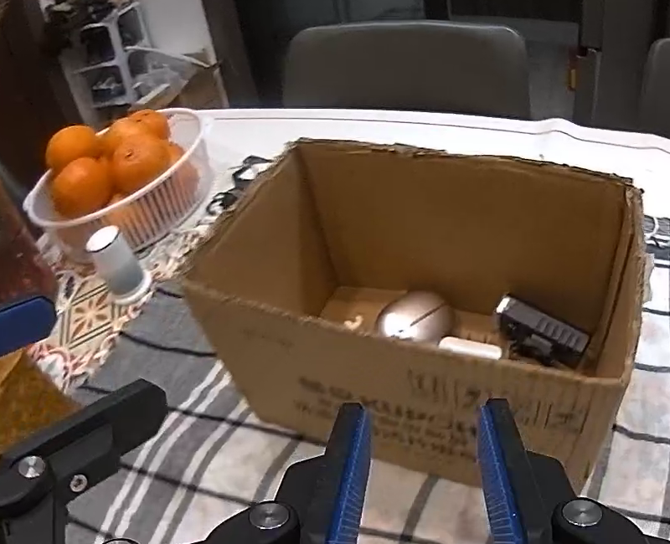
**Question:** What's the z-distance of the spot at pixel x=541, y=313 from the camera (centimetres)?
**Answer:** Roughly 33.6 cm

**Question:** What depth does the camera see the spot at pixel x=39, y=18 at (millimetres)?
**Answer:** Roughly 1559 mm

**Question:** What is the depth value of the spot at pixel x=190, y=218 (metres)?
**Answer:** Roughly 0.597 m

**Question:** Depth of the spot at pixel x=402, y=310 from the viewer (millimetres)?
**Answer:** Roughly 373 mm

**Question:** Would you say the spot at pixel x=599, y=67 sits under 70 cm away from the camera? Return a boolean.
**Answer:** False

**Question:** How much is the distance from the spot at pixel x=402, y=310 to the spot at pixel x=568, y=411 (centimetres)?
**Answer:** Roughly 18.8 cm

